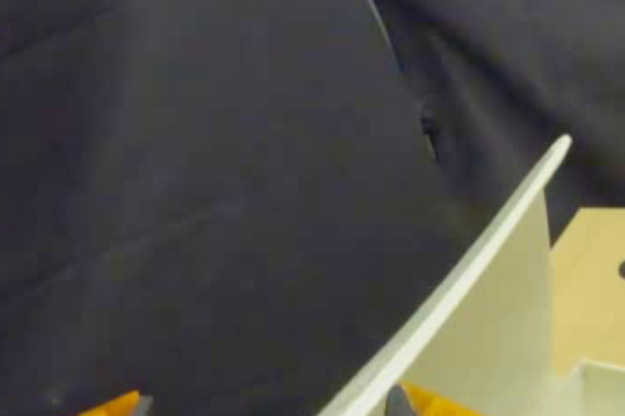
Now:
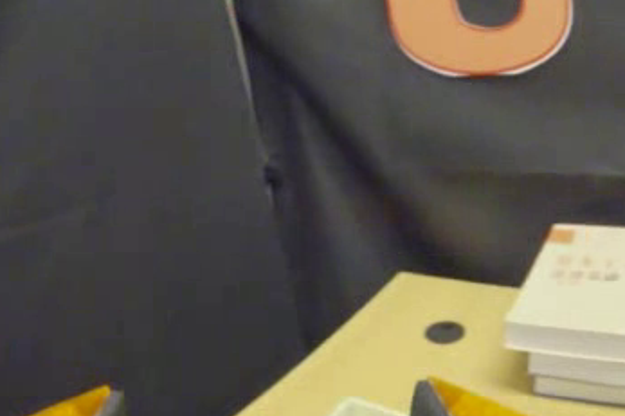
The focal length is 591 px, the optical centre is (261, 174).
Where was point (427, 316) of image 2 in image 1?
[618, 252]
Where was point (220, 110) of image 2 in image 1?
[368, 69]
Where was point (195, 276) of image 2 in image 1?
[375, 244]
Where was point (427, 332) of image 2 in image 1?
[620, 270]
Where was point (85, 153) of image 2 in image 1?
[240, 134]
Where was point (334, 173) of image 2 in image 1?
[498, 117]
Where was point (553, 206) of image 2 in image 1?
out of view
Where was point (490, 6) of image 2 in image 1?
out of view
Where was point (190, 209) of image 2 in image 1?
[358, 176]
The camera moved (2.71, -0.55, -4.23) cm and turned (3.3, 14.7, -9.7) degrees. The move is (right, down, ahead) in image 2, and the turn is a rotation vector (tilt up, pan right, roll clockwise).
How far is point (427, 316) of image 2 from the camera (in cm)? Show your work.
Match in image 1: (618, 252)
Lens distortion: too large to triangulate
Estimated depth ≈ 73.2 cm
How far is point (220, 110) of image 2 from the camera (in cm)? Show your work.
Match in image 1: (368, 69)
Lens distortion: too large to triangulate
Estimated depth ≈ 102.3 cm
